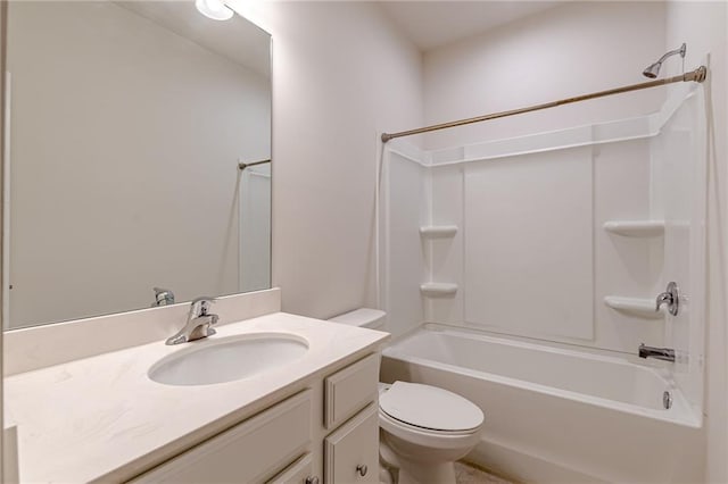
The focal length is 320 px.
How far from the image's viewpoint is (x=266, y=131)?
132 centimetres

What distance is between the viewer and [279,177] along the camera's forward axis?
54.2 inches

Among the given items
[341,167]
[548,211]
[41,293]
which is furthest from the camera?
[548,211]

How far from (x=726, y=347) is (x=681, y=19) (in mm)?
1532

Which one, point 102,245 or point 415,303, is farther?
point 415,303

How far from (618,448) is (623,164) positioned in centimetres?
154

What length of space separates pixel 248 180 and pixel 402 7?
1.69 m

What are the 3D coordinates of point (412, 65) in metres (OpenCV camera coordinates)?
(0.38, -1.38, 2.49)

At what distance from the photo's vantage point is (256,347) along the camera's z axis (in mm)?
1027

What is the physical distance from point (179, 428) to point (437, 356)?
2061 millimetres

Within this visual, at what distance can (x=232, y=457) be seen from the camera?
0.58 metres

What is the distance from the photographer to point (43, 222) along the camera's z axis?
0.78 m

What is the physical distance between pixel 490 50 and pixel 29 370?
291cm

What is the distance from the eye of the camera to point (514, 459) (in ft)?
5.10

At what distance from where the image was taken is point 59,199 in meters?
0.81

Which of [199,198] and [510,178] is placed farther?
[510,178]

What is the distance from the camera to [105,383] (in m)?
0.67

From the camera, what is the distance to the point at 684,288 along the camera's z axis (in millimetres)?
1436

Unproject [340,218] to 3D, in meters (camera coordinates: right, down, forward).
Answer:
(-0.13, -0.13, 1.74)

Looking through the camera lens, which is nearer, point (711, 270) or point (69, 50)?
point (69, 50)

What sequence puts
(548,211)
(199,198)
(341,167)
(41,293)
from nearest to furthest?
1. (41,293)
2. (199,198)
3. (341,167)
4. (548,211)

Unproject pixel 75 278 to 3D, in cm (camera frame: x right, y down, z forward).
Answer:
(-75, 10, 83)

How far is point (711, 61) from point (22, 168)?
2.23 m
